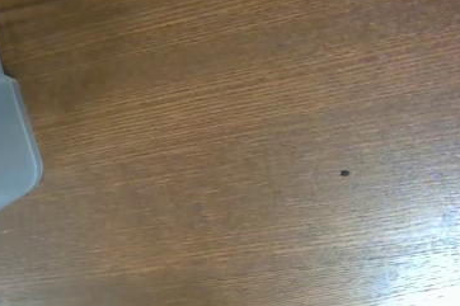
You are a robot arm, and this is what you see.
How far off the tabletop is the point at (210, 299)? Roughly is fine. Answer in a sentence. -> Its height is 0 cm.
